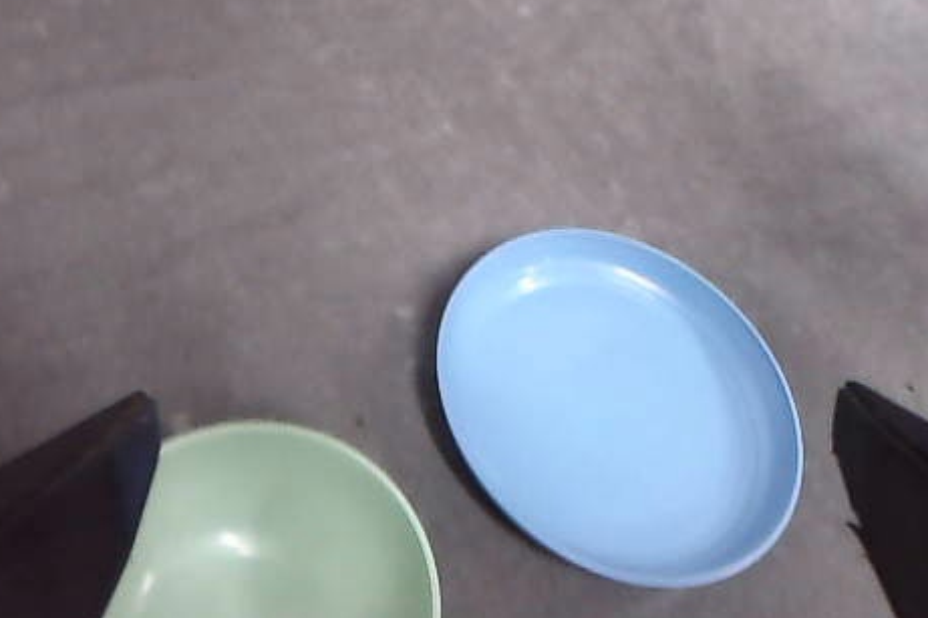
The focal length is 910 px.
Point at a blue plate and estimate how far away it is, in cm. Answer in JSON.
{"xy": [621, 413], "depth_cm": 48.1}
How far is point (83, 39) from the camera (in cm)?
54.1
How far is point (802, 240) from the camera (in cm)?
63.2
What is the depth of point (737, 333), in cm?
52.4
